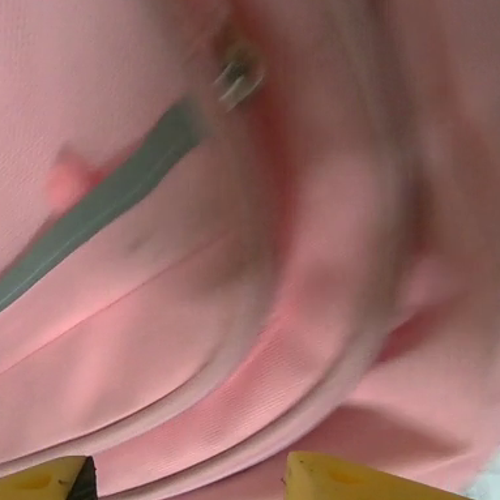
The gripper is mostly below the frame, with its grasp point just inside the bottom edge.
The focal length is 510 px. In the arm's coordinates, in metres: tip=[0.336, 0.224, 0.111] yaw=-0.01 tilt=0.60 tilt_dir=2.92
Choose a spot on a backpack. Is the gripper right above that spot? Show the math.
Backpack: pixel (69, 243)
Where the gripper would land: (316, 342)
Gap right in the picture ≈ -0.077 m
Gap up in the picture ≈ 0.024 m
Picture right, in the arm's axes = (cos(yaw), sin(yaw)) = (cos(-0.01), sin(-0.01)) = (1.000, -0.010)
Picture up, in the arm's axes = (-sin(yaw), cos(yaw)) = (0.010, 1.000)
Move = gap right × picture right + gap up × picture up = -0.077 × (1.000, -0.010) + 0.024 × (0.010, 1.000) = (-0.077, 0.025) m
Goal = tip + move = (0.336, 0.224) + (-0.077, 0.025) = (0.259, 0.249) m
Distance to move = √((-0.077)² + 0.025²) = 0.081 m
Lined up (within 0.02 m)? 0.081 ≥ 0.02, so no
